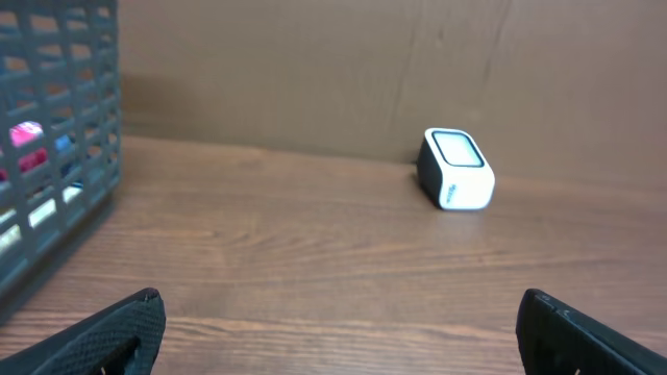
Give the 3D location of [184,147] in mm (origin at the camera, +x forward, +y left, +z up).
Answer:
(576, 255, 70)

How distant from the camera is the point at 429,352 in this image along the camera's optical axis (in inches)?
11.49

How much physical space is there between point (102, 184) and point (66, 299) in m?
0.127

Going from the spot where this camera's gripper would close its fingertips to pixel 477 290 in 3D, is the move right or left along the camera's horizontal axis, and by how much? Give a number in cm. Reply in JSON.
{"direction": "right", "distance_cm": 15.8}

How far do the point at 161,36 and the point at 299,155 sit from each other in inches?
11.53

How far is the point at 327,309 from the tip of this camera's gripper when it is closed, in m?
0.236

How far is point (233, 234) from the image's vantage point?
392 mm

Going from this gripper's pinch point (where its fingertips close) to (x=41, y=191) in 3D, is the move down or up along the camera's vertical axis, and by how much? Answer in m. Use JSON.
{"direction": "up", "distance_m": 0.031}

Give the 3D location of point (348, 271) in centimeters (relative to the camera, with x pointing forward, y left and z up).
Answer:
(36.7, -1.5, -9.0)

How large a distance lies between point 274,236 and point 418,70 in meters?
0.380

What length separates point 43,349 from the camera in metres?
0.060

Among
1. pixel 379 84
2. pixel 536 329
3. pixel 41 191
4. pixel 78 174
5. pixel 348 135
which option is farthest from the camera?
pixel 348 135

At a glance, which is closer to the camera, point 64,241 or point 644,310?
point 64,241

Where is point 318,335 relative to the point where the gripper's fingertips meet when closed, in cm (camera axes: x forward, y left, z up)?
(19.5, 1.3, -9.3)

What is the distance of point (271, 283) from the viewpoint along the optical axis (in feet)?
1.096

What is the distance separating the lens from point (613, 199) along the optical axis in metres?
0.648

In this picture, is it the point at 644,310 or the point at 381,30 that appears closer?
the point at 644,310

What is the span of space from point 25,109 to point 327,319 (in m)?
0.285

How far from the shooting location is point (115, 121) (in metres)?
0.365

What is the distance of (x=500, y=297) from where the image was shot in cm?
36.5

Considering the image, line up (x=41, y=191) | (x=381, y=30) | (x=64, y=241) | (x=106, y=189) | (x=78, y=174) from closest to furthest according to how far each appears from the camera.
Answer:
(x=41, y=191)
(x=78, y=174)
(x=64, y=241)
(x=106, y=189)
(x=381, y=30)

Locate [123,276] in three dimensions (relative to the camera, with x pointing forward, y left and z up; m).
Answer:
(0.316, 0.198, -0.083)

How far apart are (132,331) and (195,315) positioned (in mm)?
239

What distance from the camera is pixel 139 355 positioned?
3.22 inches

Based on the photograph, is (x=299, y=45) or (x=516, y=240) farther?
(x=299, y=45)

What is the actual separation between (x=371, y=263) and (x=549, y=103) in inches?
19.27

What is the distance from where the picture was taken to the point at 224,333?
10.96 inches
